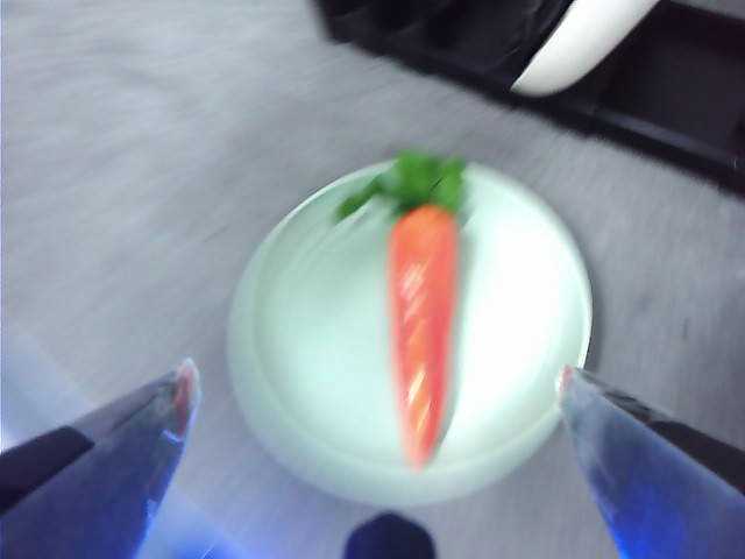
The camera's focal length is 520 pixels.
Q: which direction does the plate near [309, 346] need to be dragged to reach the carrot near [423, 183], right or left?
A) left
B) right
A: B) right
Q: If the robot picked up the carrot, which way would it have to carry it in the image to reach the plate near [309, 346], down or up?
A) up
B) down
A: B) down
